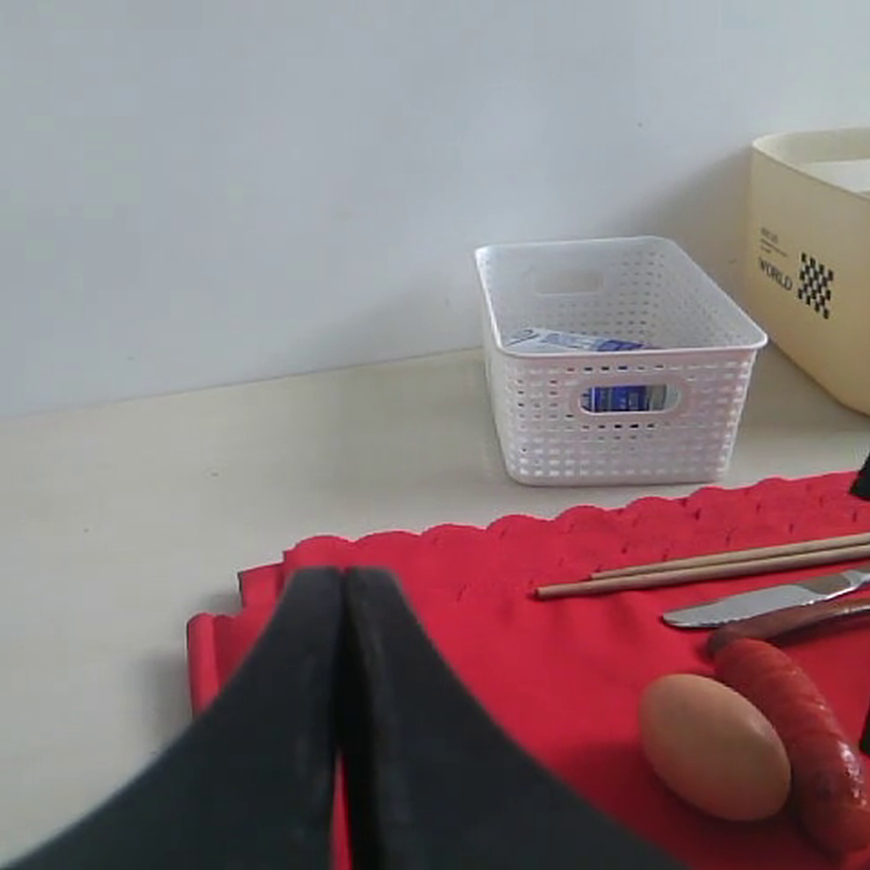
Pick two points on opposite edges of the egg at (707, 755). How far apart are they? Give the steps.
Actual size ≈ 4.2 cm
Opposite edges: (677, 794), (749, 704)
Apparent size = √((749 - 677)² + (794 - 704)²) = 115 px
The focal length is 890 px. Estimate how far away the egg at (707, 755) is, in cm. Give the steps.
Depth = focal length × actual size / apparent size = 890 × 4.2 / 115 = 32.5 cm
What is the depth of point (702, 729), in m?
0.322
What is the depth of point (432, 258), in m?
0.730
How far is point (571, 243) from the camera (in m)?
0.722
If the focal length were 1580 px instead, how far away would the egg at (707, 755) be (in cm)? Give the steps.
Depth = focal length × actual size / apparent size = 1580 × 4.2 / 115 = 57.7 cm
